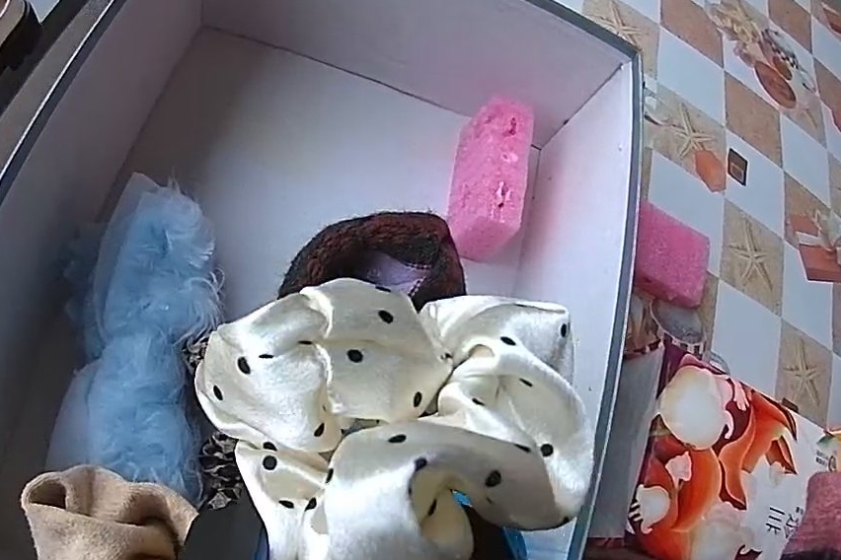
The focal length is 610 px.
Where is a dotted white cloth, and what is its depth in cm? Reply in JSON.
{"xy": [361, 409], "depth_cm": 8.9}
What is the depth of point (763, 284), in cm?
33.4
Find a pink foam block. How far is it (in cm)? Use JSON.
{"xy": [494, 142], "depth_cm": 25.8}
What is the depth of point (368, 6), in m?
0.256
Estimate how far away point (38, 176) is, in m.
0.179
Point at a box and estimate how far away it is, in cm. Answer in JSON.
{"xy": [290, 62], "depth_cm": 29.9}
